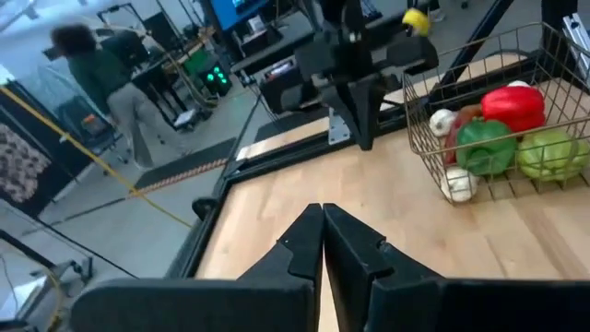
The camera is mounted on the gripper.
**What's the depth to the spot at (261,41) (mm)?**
1274 mm.

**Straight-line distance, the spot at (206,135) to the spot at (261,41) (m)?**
3.051 m.

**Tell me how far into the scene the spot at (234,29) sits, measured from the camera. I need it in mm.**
1209 mm.

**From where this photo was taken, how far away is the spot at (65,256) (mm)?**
2751 mm.

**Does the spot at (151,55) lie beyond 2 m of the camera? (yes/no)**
Yes.

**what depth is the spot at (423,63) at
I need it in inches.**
12.2 in.

